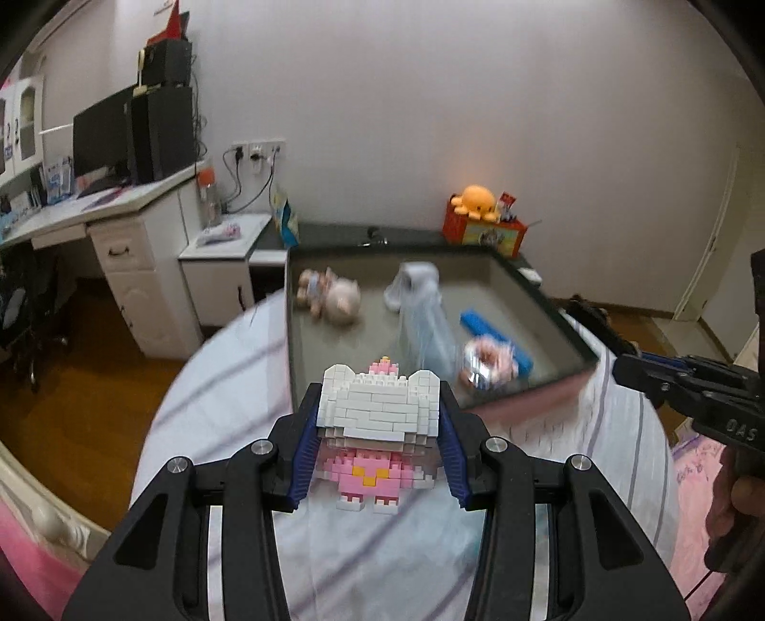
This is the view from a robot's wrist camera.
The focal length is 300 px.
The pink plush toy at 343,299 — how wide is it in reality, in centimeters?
3.6 centimetres.
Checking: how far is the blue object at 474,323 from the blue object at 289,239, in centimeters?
91.4 centimetres.
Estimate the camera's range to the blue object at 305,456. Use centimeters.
7.7 centimetres.
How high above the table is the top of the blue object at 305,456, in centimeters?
13.6 centimetres.
